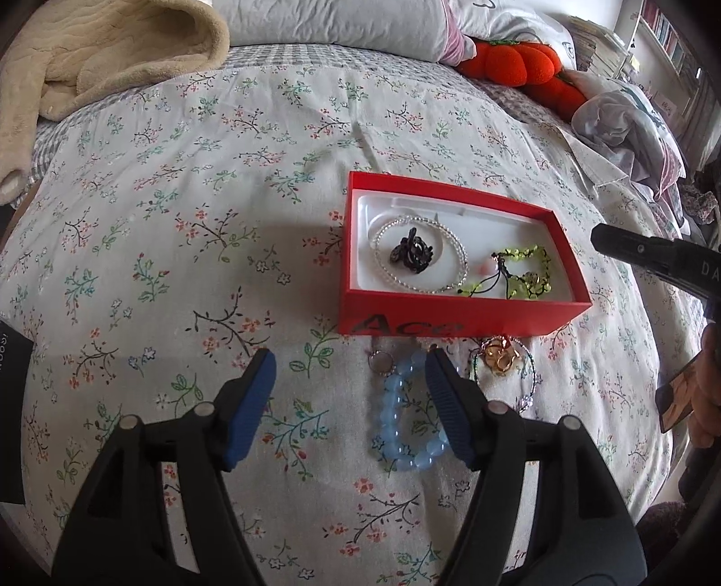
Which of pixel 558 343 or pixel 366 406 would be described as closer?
pixel 366 406

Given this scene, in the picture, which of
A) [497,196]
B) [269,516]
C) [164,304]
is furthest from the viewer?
[497,196]

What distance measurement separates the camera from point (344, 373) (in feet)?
0.55

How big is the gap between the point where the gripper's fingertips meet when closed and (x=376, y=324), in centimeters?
3.7

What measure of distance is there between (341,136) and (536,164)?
336 millimetres

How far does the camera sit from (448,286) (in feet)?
0.53

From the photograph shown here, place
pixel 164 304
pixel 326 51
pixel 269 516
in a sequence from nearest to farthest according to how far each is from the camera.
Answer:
pixel 269 516
pixel 164 304
pixel 326 51

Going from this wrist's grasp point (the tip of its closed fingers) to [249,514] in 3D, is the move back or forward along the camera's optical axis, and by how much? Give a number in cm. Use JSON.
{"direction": "back", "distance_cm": 1.9}

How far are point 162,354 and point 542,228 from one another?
0.30 meters

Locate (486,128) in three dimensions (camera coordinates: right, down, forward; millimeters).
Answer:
(224, -252, 358)

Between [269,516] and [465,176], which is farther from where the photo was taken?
[465,176]

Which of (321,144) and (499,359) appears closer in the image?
(499,359)

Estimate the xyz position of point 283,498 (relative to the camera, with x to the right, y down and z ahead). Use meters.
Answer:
(-0.037, 0.122, 0.121)

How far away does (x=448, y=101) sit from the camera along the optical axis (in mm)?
349

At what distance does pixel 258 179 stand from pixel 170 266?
0.12 meters

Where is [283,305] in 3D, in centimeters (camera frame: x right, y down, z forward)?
(-4.3, 1.4, 18.2)

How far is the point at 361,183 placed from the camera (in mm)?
181

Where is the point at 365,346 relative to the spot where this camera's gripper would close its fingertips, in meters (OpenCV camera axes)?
(0.011, 0.005, 0.047)

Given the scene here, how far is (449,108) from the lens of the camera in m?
0.35

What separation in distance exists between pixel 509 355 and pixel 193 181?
31.3cm

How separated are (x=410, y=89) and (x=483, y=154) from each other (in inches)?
5.88

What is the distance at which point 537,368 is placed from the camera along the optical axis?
0.581 feet

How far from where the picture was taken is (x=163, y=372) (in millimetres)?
142

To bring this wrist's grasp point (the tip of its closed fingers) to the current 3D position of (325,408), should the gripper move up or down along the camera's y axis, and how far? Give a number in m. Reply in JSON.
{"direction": "down", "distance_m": 0.039}

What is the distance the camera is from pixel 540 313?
14.8 cm

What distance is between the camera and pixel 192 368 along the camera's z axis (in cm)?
14.7

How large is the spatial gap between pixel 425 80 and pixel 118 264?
515mm
